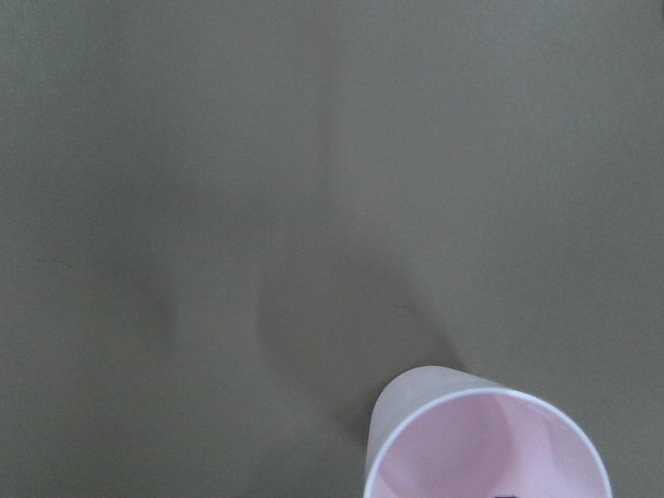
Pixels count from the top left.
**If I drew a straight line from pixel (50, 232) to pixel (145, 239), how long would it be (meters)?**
0.045m.

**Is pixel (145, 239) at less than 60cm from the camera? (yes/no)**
Yes.

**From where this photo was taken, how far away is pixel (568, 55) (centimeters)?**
23.2cm.

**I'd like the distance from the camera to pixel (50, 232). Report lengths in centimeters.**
22.5cm.

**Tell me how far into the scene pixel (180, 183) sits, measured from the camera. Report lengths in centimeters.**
22.7cm.

